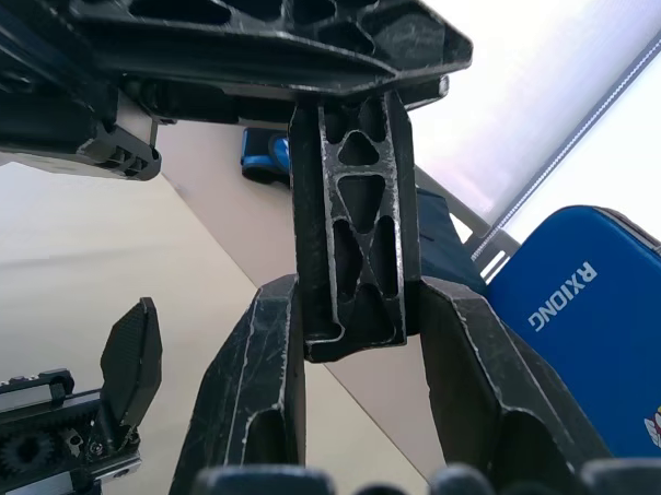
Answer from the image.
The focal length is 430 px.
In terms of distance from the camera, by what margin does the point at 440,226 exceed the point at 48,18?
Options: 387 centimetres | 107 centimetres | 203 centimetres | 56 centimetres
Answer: 56 centimetres
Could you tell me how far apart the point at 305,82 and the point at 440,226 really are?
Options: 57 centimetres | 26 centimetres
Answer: 57 centimetres
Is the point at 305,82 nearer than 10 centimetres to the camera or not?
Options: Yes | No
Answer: Yes
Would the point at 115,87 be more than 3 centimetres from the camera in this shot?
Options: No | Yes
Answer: Yes
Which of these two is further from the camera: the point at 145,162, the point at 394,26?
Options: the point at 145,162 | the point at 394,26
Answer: the point at 145,162
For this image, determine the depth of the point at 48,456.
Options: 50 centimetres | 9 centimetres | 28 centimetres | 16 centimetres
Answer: 16 centimetres
